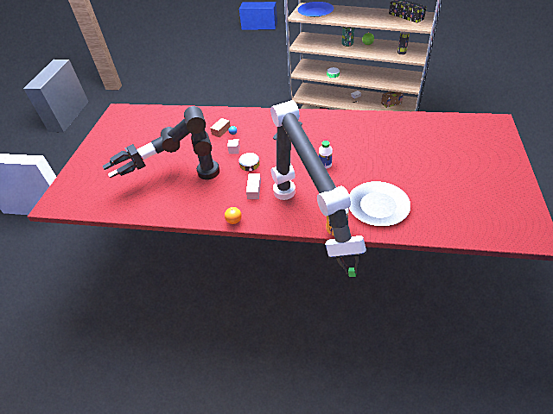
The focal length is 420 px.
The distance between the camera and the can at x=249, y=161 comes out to 6 feet.
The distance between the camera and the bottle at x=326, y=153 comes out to 5 feet.
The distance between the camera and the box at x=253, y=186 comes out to 5 feet.
